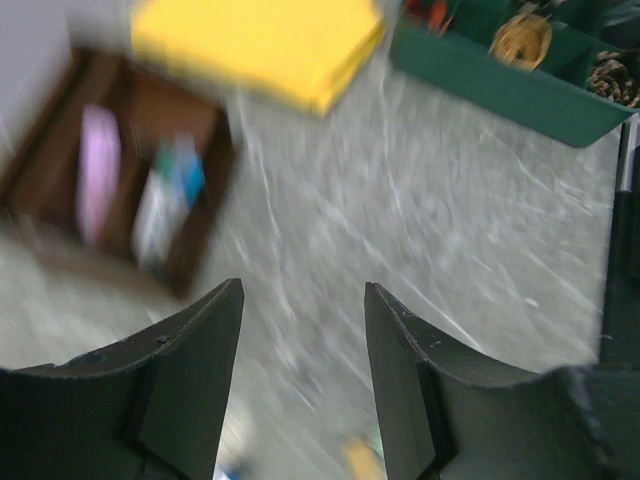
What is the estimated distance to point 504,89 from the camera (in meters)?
0.47

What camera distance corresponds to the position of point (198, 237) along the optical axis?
0.40 meters

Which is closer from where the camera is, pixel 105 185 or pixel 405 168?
pixel 105 185

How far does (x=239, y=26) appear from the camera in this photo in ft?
1.64

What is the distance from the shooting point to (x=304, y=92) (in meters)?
0.47

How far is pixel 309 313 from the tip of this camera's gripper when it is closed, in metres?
0.25

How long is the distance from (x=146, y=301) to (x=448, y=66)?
437mm

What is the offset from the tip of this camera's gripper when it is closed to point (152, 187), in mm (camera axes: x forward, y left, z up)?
(192, 140, 66)

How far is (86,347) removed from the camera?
0.37 m

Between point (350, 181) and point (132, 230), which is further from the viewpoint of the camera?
point (350, 181)

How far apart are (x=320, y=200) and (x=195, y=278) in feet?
0.53

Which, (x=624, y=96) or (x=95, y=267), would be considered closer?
(x=95, y=267)

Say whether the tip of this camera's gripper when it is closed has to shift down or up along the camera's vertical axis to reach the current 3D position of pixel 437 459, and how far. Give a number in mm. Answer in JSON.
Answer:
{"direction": "down", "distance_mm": 19}

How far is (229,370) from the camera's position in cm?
12.9

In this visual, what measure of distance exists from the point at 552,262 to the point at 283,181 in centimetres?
31.9

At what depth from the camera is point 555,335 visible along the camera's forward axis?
407 millimetres

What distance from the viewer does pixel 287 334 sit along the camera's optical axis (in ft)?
1.27

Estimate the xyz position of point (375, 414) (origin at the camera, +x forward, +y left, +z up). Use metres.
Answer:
(0.365, -0.053, -0.161)

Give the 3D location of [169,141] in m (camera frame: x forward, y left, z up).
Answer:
(0.359, 0.137, 0.093)

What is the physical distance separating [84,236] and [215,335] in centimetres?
27.8

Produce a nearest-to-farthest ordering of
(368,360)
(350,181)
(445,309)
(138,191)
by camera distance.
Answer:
1. (138,191)
2. (368,360)
3. (445,309)
4. (350,181)

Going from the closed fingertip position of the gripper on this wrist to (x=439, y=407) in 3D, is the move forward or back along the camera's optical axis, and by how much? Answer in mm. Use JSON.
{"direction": "back", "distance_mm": 90}

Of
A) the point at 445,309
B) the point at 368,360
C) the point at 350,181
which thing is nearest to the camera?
the point at 368,360

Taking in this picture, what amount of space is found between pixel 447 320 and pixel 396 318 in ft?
1.07

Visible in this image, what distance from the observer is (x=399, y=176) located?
18.37 inches

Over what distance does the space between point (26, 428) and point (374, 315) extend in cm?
9.5

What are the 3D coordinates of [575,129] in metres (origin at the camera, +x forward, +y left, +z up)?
(0.475, -0.315, 0.139)
